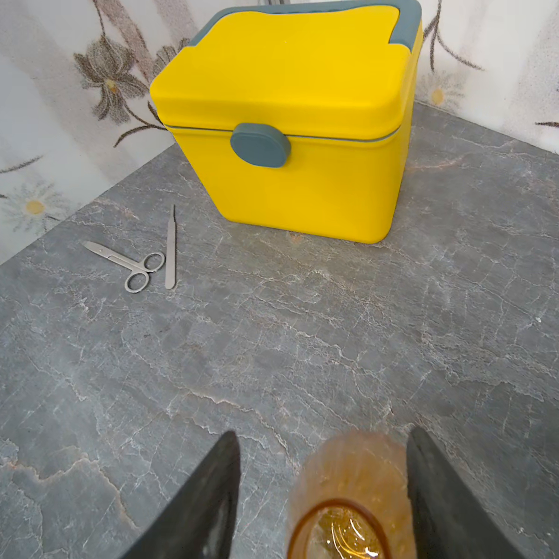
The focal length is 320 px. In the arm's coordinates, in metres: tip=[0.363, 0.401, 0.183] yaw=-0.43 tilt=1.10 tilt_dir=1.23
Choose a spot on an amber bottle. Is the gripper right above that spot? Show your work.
Amber bottle: at (346, 483)
Spot straight below the gripper: (354, 491)
Error right in the image ~ -0.005 m
Error up in the image ~ 0.004 m
Image right, in the arm's axes = (cos(yaw), sin(yaw)) = (cos(-0.43), sin(-0.43)) = (0.909, -0.417)
Image up, in the arm's axes = (-sin(yaw), cos(yaw)) = (0.417, 0.909)
Move = error right * image right + error up * image up = -0.005 * (0.909, -0.417) + 0.004 * (0.417, 0.909) = (-0.003, 0.006) m
Goal = tip + move = (0.363, 0.401) + (-0.003, 0.006) = (0.360, 0.407) m
Length of the move = sqrt((-0.003)**2 + 0.006**2) = 0.007 m
Lined up (within 0.02 m)? 0.007 < 0.02, so yes
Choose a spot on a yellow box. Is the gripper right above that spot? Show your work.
Yellow box: at (298, 145)
Spot straight below the gripper: (354, 491)
Error right in the image ~ -0.023 m
Error up in the image ~ 0.208 m
Image right, in the arm's axes = (cos(yaw), sin(yaw)) = (cos(-0.43), sin(-0.43)) = (0.909, -0.417)
Image up, in the arm's axes = (-sin(yaw), cos(yaw)) = (0.417, 0.909)
Move = error right * image right + error up * image up = -0.023 * (0.909, -0.417) + 0.208 * (0.417, 0.909) = (0.066, 0.199) m
Goal = tip + move = (0.363, 0.401) + (0.066, 0.199) = (0.429, 0.600) m
Length of the move = sqrt(0.066**2 + 0.199**2) = 0.210 m
Lined up (within 0.02 m)? 0.210 >= 0.02, so no
